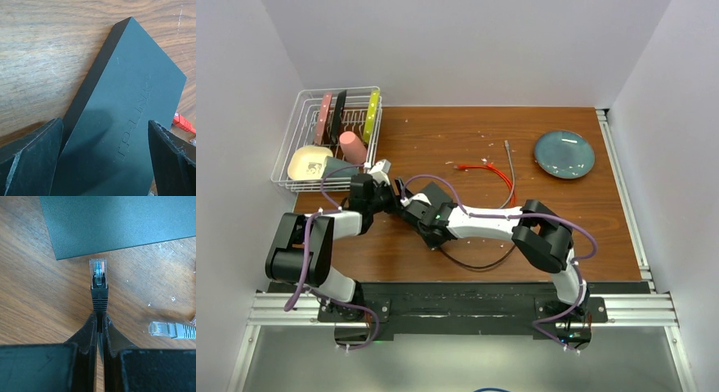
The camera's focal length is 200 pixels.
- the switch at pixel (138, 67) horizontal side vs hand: Right.
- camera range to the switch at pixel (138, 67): 7.2 in.
